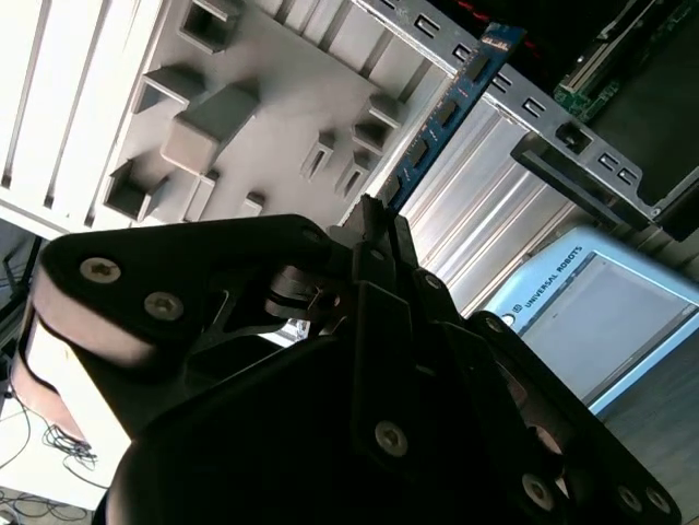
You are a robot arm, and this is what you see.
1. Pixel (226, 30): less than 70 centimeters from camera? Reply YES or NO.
YES
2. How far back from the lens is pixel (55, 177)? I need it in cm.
Maybe 41.2 centimeters.
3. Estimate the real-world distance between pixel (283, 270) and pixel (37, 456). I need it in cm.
Straight line: 223.5 centimeters.
